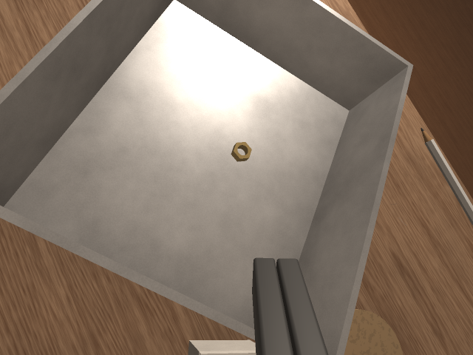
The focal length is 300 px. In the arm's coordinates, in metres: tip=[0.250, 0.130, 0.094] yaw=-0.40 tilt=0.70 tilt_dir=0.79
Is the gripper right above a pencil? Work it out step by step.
Pencil: at (448, 175)
Going straight down, the gripper lands at: (203, 275)
Offset right in the image ≈ 0.293 m
Offset up in the image ≈ 0.122 m
Image right, in the arm's axes = (cos(yaw), sin(yaw)) = (cos(-0.40), sin(-0.40)) = (0.921, -0.389)
Image up, in the arm's axes = (-sin(yaw), cos(yaw)) = (0.389, 0.921)
Move = offset right * image right + offset up * image up = 0.293 * (0.921, -0.389) + 0.122 * (0.389, 0.921) = (0.317, -0.002) m
New position = tip + move = (0.250, 0.130) + (0.317, -0.002) = (0.567, 0.128) m
Length of the move = sqrt(0.317^2 + (-0.002)^2) = 0.317 m
Lined up (within 0.02 m)? 0.317 >= 0.02, so no
